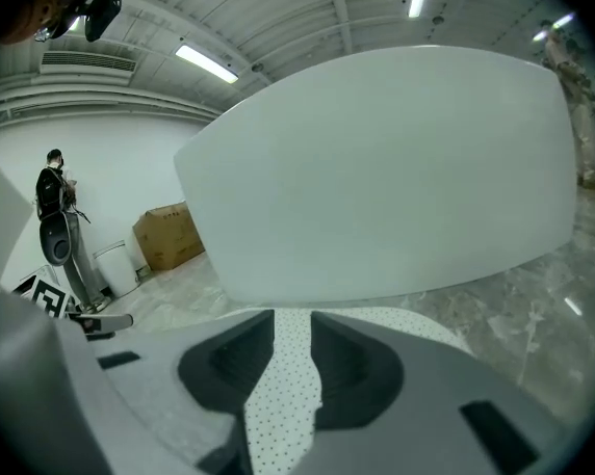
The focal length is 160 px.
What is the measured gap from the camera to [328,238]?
345 mm

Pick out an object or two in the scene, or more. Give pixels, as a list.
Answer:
- mat [282,408]

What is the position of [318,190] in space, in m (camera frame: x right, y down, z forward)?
(0.044, -0.097, 0.313)

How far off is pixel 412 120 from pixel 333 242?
29.6 cm

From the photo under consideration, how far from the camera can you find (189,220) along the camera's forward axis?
155.7cm

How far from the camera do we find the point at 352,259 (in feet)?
1.128

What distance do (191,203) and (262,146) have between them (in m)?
0.319

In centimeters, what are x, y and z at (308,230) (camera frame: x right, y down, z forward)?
(2.5, -1.7, 35.3)

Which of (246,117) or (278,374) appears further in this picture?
(246,117)

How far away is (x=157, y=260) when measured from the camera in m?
1.385

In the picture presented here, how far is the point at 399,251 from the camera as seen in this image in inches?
11.93

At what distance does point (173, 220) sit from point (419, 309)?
1.944 m

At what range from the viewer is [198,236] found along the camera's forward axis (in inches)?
64.54

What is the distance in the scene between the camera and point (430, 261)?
28.7 cm

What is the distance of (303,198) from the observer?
330 millimetres

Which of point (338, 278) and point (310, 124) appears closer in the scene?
point (310, 124)

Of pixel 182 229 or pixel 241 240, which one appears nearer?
pixel 241 240

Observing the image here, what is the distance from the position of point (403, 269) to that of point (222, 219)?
489 millimetres
